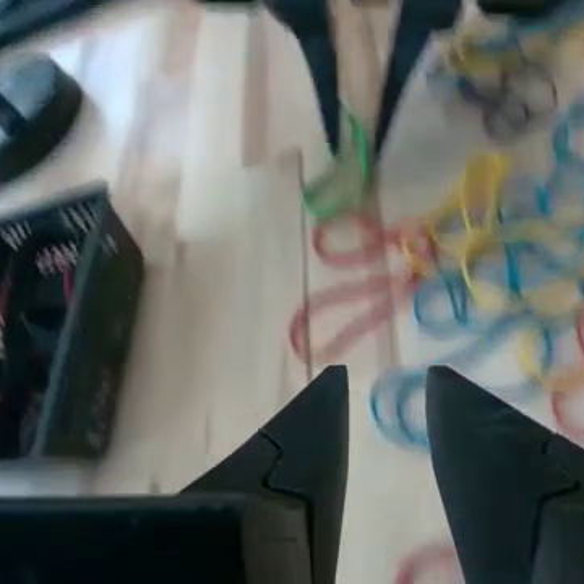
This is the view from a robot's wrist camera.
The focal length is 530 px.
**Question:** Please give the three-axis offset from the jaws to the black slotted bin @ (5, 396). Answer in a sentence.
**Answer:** You'd move 19.4 centimeters to the left, 9.3 centimeters down and 15.2 centimeters forward.

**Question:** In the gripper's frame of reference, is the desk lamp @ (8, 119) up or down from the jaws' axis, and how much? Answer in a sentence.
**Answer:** The gripper's vertical error to the desk lamp @ (8, 119), expressed in its own frame, is 4.7 centimeters up.

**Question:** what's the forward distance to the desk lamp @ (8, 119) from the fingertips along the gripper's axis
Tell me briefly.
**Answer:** Around 34.3 centimeters forward.

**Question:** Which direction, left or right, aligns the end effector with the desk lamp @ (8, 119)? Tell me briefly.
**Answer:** From what I can see, left.

